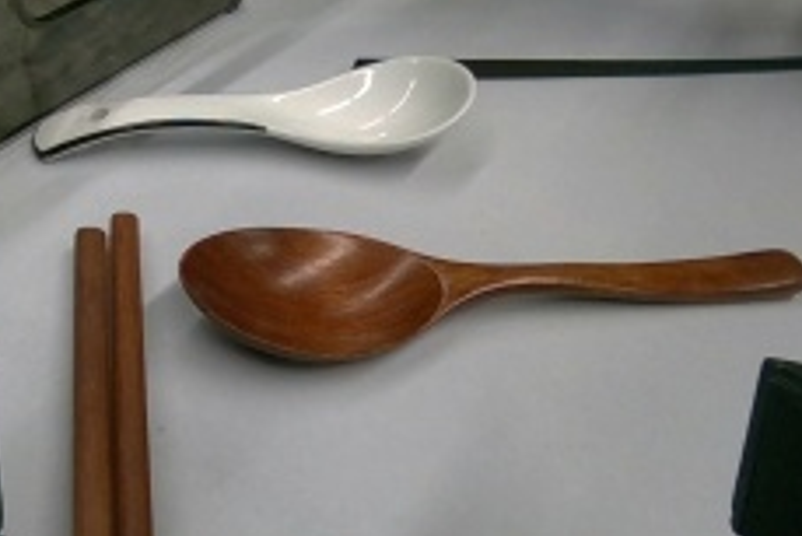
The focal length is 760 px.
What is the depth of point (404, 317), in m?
0.187
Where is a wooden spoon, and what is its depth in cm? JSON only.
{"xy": [327, 289], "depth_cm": 18.5}
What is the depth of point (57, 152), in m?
0.224
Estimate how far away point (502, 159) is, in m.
0.256
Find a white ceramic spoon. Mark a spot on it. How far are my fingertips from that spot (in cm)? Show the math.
Where the fingertips would meet: pixel (362, 382), depth ≈ 11.4 cm
White ceramic spoon: pixel (309, 106), depth ≈ 24.0 cm
Ahead = object depth - fingertip depth = 24.0 - 11.4 = 12.6 cm
Right of the fingertips ≈ -0.6 cm
Down from the fingertips ≈ -7.9 cm
Straight-line distance = √(ahead² + right² + down²) = √(12.6² + (-0.6)² + (-7.9)²) = 14.9 cm
